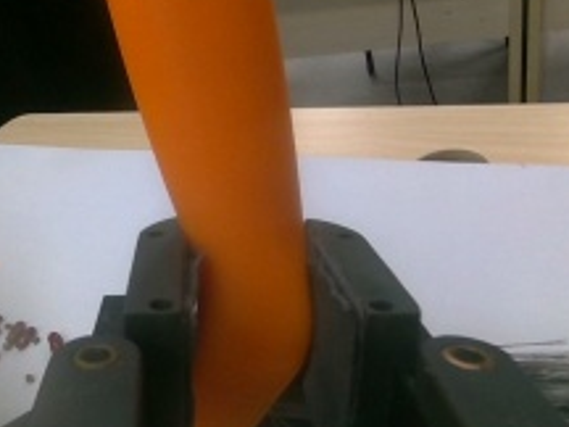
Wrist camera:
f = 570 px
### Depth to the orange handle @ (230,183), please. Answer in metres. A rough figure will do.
0.09 metres

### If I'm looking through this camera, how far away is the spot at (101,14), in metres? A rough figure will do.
1.40 metres

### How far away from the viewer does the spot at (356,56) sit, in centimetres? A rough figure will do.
208 centimetres

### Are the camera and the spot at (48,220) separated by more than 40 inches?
no

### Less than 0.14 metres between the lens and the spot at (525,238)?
no

